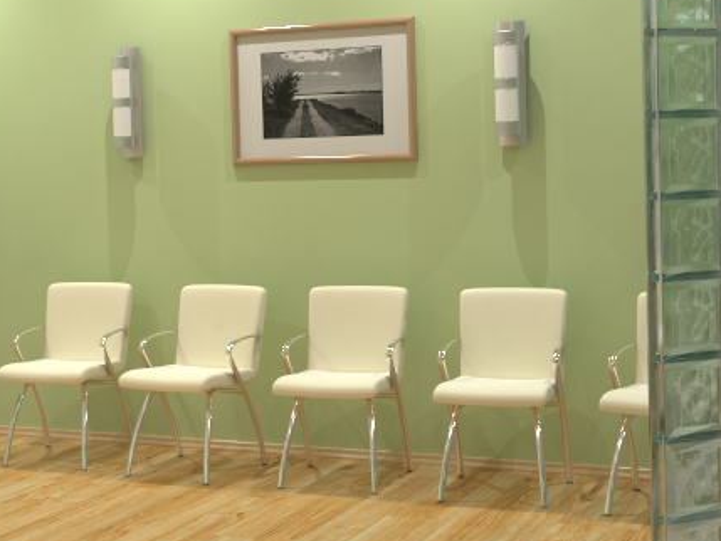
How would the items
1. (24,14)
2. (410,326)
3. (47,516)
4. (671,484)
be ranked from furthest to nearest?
(24,14)
(410,326)
(47,516)
(671,484)

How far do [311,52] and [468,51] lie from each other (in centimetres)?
81

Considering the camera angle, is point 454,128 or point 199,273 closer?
point 454,128

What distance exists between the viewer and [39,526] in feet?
20.4

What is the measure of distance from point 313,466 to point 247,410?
1.82 ft

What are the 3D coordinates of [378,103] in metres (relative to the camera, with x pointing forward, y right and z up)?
(7.31, 0.09, 0.82)

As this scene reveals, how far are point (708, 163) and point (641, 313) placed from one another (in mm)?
3000

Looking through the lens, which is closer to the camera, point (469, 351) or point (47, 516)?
point (47, 516)

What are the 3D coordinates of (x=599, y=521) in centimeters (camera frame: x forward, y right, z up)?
(622, 96, -102)

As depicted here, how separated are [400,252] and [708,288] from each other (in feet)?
11.9

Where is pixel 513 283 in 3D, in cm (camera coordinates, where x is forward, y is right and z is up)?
(714, 72, -6)

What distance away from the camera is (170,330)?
7852 mm

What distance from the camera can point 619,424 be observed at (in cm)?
701

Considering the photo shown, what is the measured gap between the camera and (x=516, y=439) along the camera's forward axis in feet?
23.6

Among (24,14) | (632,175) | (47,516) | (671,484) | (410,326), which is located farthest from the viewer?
(24,14)

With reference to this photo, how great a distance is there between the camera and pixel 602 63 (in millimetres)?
6900

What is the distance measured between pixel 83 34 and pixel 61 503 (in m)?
2.65

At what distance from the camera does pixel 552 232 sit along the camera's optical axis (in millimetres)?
7051

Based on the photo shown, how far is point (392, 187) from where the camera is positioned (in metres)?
7.32

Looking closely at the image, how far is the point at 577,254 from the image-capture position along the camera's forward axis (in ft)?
23.0

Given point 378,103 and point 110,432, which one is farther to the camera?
point 110,432

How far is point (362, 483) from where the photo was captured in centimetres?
697

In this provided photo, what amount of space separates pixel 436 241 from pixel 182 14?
180 centimetres
